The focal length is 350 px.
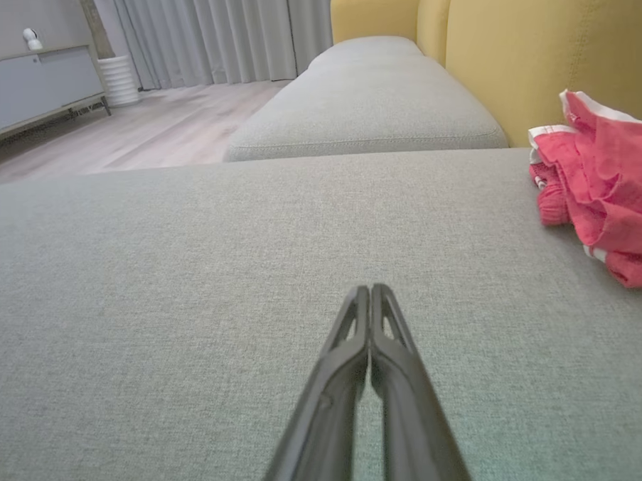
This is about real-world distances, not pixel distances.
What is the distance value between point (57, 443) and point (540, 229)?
0.325m

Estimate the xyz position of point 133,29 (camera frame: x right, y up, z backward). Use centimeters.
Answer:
(-178.5, 201.9, -368.1)

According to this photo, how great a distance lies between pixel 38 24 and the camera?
2.728 meters

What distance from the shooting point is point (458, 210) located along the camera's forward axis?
28.6 centimetres

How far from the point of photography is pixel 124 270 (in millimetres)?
275

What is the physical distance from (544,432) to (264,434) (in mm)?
129

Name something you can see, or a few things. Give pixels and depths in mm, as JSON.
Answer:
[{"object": "yellow upholstered backrest", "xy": [622, 47], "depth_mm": 451}]

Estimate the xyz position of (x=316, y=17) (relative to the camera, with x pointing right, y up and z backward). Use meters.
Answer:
(-0.031, 2.084, -3.435)

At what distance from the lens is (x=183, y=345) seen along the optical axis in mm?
208

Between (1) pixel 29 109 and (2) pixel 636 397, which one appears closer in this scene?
(2) pixel 636 397

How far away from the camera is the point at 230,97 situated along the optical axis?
3.143 m

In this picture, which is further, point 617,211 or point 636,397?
point 617,211

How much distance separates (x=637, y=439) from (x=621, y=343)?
0.053 meters

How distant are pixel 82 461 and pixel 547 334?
0.243 meters

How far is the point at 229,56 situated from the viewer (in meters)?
3.723

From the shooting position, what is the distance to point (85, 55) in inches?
109.59

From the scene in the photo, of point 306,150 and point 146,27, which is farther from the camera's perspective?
point 146,27

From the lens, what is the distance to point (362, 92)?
831mm
